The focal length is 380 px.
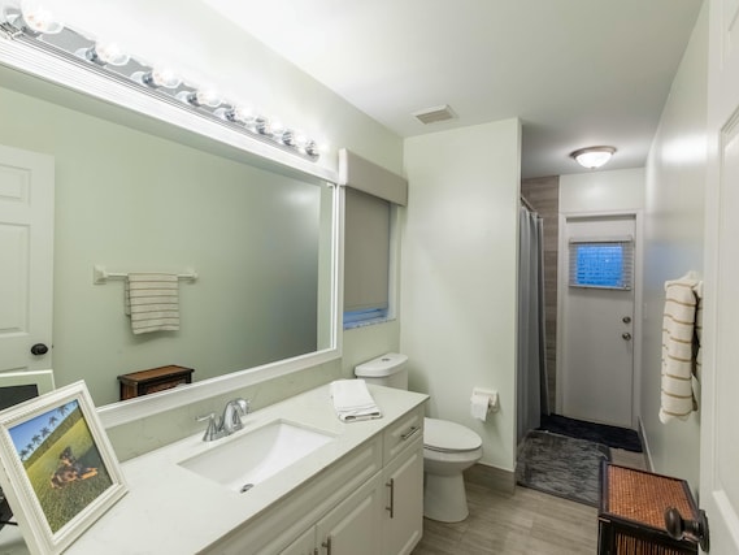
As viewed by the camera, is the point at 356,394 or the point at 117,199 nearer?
the point at 117,199

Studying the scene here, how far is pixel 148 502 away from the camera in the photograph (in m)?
1.01

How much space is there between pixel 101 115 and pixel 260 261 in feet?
2.60

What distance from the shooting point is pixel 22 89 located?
1.08 m

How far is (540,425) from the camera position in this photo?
3.43m

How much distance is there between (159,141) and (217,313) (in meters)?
0.69

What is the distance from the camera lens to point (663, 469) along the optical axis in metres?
2.02

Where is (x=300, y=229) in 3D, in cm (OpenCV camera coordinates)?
(-36, -26, 203)

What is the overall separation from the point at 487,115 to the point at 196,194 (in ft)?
5.90

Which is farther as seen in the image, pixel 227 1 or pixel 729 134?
pixel 227 1

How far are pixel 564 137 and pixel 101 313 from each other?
293 centimetres

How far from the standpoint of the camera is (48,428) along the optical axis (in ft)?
3.00

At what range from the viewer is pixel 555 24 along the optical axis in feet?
4.98

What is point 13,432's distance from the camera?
2.72 feet

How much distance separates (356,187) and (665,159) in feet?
5.92

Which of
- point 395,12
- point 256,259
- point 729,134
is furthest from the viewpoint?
point 256,259

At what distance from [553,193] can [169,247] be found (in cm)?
358

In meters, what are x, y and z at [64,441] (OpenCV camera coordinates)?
(-0.73, 0.39, 0.95)

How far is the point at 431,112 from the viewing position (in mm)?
2339

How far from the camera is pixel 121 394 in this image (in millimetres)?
1277

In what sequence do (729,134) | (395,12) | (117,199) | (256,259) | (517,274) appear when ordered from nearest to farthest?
(729,134) → (117,199) → (395,12) → (256,259) → (517,274)

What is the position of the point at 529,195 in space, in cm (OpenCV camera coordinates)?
(169, -86, 388)

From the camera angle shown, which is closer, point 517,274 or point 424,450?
point 424,450
